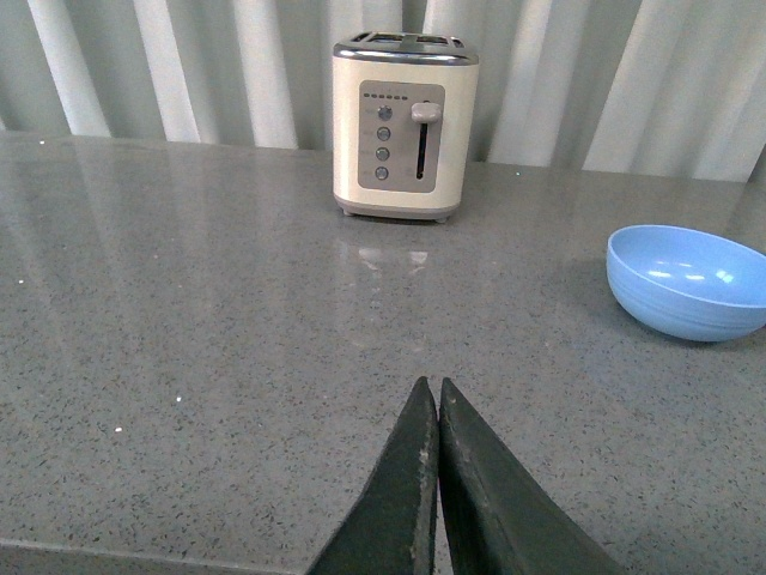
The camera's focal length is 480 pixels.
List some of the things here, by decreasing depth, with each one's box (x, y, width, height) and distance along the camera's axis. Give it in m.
white curtain: [0, 0, 766, 181], 0.712 m
cream toaster: [333, 32, 146, 190], 0.471 m
light blue bowl: [607, 225, 159, 116], 0.429 m

